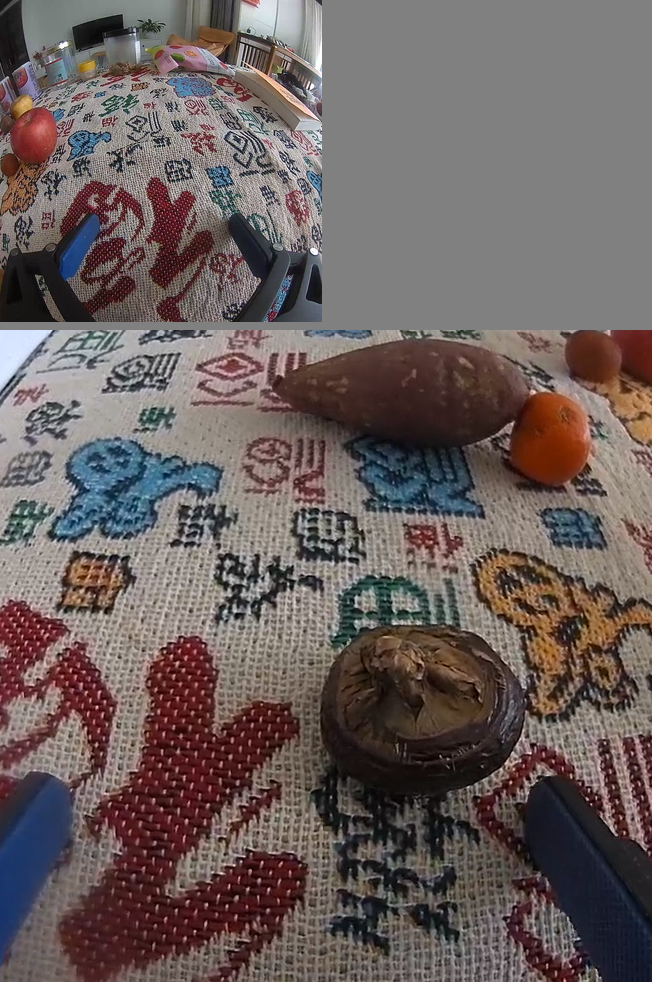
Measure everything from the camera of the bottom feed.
The dark wrinkled fruit near (424, 710) measures 4.0 centimetres across.
Comparing the patterned cloth near (214, 535) with the dark wrinkled fruit near (424, 710), the nearer to the camera is the dark wrinkled fruit.
